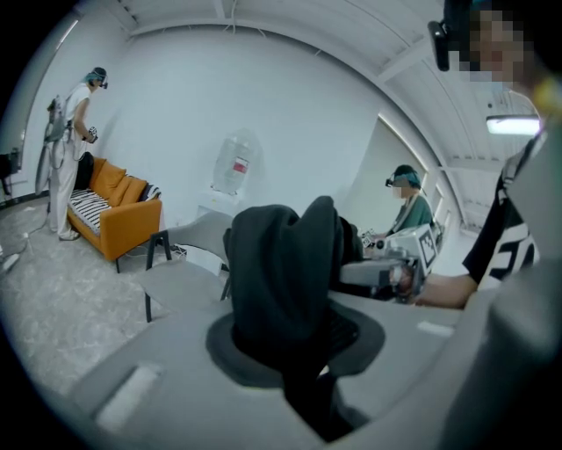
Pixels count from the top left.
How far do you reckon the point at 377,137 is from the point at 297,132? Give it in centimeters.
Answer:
101.8 cm
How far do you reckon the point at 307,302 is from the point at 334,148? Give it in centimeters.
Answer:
146.1 cm
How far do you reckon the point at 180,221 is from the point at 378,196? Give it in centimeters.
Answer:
231.6 cm
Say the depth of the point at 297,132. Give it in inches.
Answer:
43.2 in
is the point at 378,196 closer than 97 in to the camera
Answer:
yes
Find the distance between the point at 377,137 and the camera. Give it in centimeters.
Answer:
123.6 cm
